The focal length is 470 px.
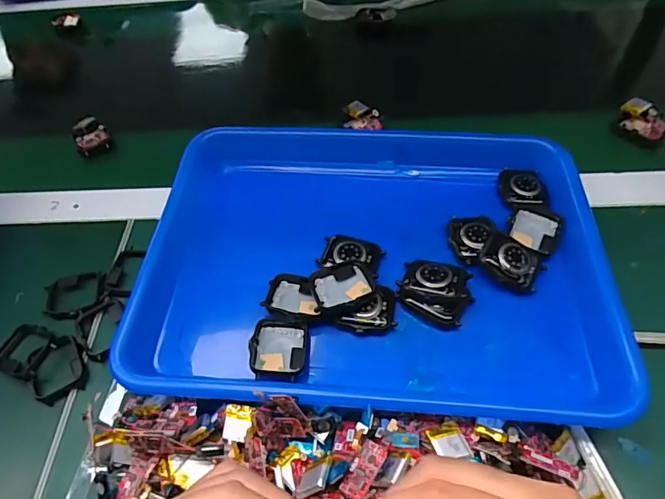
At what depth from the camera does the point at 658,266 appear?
36.4 cm

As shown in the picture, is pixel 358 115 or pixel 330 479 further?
pixel 358 115

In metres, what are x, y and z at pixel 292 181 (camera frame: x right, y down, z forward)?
(-0.036, -0.060, 0.412)

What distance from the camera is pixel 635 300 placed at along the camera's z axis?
353mm

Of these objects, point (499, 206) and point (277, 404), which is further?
point (499, 206)

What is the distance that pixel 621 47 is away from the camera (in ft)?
4.611

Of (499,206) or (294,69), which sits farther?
(294,69)

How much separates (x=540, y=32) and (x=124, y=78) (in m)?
0.800

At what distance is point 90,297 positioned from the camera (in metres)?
0.363

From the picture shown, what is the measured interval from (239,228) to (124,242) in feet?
0.341

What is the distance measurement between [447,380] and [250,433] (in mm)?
129

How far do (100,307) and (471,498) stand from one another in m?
0.303

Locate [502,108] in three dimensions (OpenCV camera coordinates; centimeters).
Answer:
(35.4, -29.4, 99.1)

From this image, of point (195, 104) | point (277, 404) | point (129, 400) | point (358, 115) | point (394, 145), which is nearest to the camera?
point (277, 404)

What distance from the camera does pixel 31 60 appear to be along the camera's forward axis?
1.275 metres

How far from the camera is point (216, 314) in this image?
1.179 ft

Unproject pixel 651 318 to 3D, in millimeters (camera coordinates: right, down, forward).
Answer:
(229, 50, 345)

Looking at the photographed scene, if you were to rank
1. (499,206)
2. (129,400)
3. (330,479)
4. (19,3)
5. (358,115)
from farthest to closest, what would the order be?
(19,3), (358,115), (499,206), (129,400), (330,479)

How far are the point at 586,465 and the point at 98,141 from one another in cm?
51.2

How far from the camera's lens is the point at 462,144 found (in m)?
0.418

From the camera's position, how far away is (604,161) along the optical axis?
97.0 centimetres

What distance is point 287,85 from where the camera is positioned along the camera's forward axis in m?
1.116

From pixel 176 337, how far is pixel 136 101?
29.02 inches
